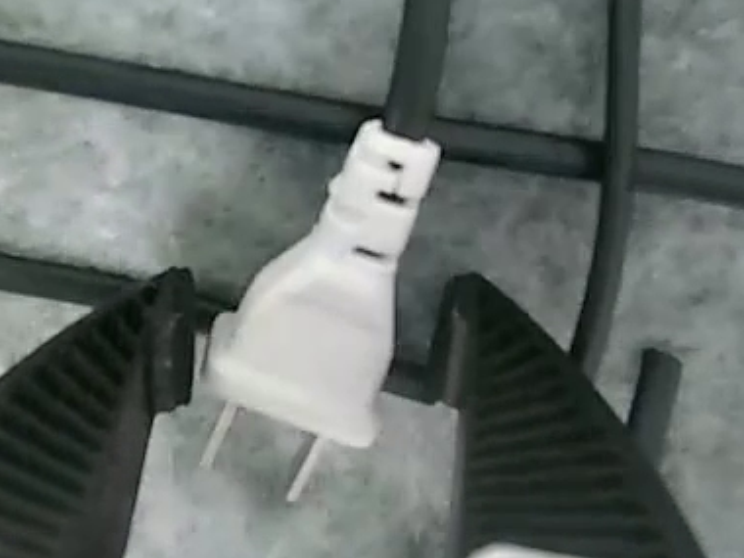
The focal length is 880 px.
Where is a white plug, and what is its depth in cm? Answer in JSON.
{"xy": [300, 357], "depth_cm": 10.7}
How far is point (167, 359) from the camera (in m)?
0.11
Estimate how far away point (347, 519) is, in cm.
13.1
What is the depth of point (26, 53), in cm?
10.3
